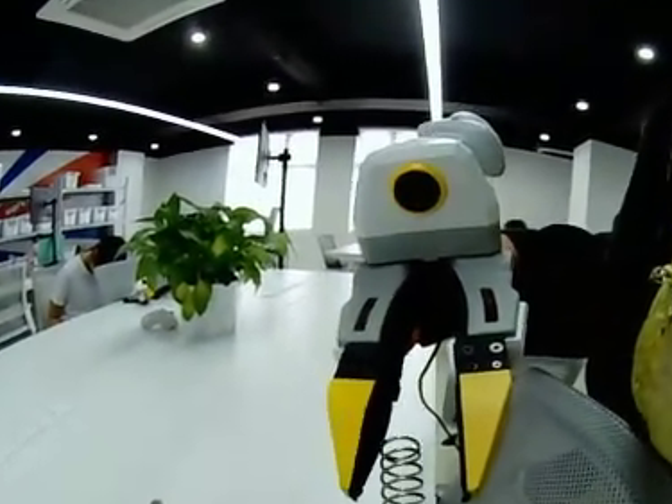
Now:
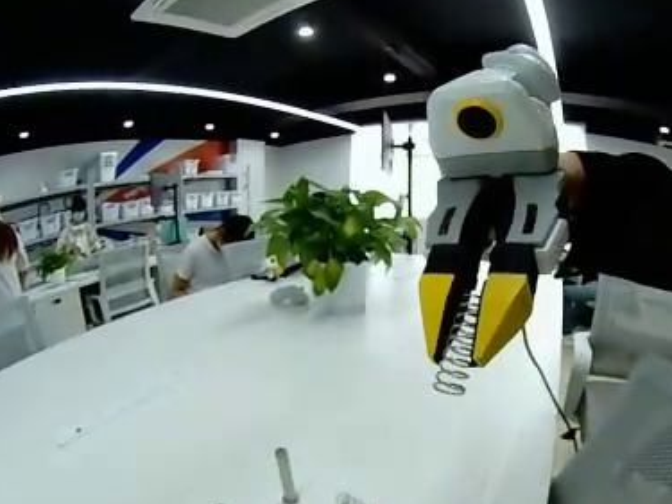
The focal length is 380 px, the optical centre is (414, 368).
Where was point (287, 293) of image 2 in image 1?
[157, 317]
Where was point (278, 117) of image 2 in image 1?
[161, 127]
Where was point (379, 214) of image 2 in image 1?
[248, 231]
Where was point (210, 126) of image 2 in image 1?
[94, 136]
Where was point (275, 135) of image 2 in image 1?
[155, 146]
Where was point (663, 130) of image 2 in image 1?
[544, 137]
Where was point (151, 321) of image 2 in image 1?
[28, 355]
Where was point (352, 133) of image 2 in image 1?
[230, 144]
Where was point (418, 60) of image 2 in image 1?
[304, 69]
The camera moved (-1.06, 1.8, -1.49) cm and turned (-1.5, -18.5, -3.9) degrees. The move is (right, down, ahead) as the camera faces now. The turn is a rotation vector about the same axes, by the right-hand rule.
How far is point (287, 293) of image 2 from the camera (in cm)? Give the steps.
In image 1: (157, 317)
Lens distortion: too large to triangulate
Estimated depth ~ 102.2 cm
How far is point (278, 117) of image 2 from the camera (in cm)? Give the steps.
In image 1: (161, 127)
Lens distortion: too large to triangulate
Estimated depth ~ 512.8 cm
